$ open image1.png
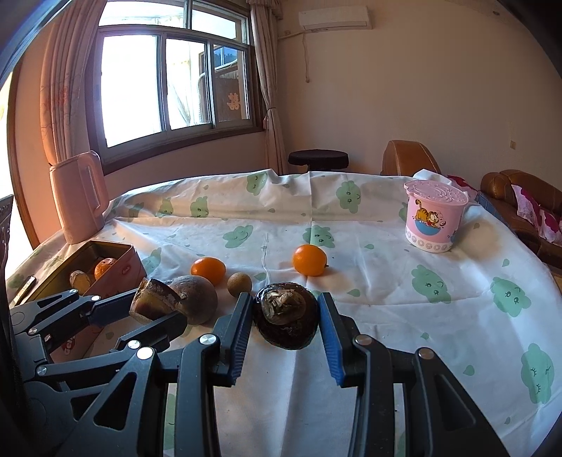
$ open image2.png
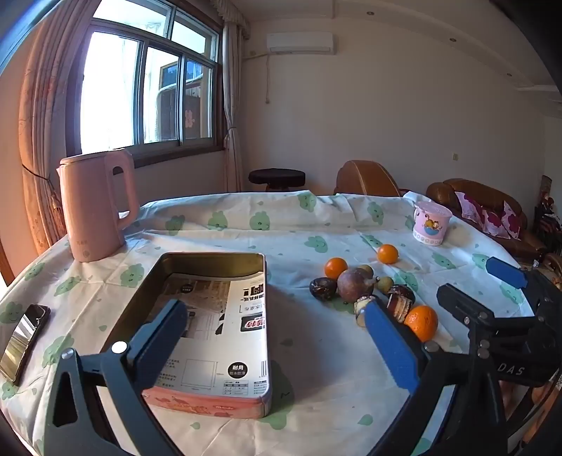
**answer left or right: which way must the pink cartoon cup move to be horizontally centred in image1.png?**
left

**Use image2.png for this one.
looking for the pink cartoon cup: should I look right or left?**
right

